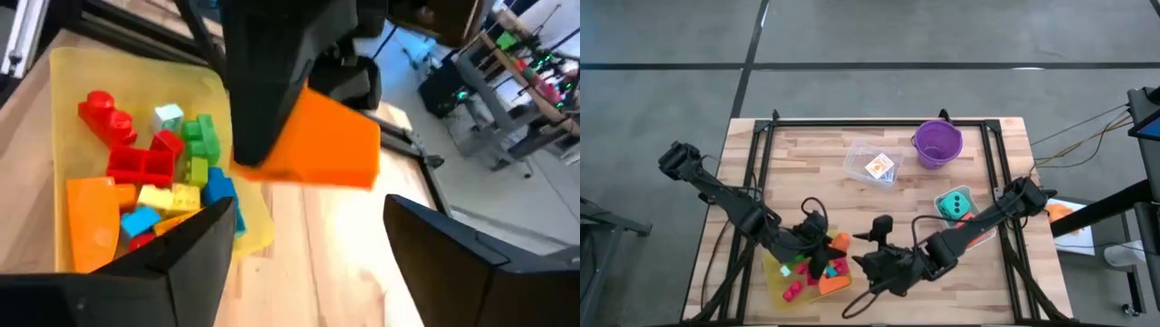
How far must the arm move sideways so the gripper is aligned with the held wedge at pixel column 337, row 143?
right by 0.3 inches
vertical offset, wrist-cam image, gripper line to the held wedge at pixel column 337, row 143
up by 0.9 inches
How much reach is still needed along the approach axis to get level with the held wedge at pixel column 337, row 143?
0.5 inches
